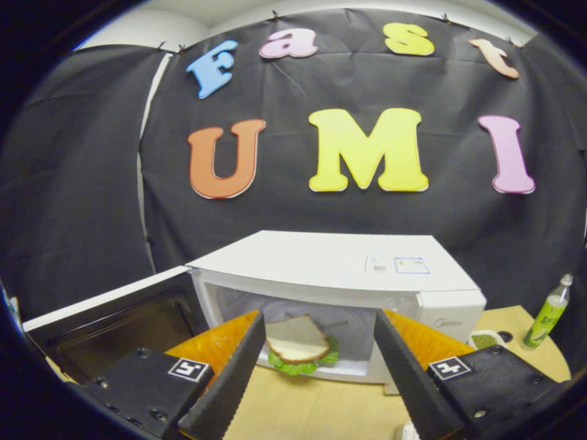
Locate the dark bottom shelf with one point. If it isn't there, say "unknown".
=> unknown
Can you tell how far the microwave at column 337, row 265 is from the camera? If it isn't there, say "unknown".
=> 31.4 cm.
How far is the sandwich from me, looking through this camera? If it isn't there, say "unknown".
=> 34.7 cm.
